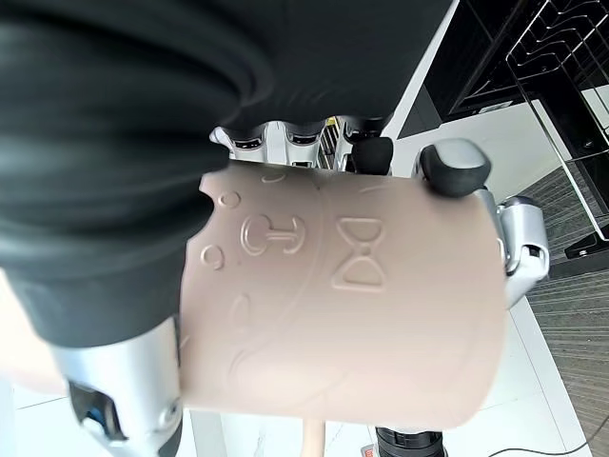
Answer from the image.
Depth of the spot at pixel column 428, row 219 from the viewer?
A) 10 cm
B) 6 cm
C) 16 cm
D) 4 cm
A
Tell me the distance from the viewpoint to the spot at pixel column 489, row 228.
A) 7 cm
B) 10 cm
B
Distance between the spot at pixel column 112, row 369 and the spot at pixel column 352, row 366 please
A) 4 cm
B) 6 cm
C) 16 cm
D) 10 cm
B
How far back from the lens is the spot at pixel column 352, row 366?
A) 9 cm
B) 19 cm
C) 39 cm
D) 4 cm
A
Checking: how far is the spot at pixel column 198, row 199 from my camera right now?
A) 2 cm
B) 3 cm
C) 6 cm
C
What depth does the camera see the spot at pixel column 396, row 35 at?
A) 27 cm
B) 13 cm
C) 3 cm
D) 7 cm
D
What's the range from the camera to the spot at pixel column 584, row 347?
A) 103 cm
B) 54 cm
A
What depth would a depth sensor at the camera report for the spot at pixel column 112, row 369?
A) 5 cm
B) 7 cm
B
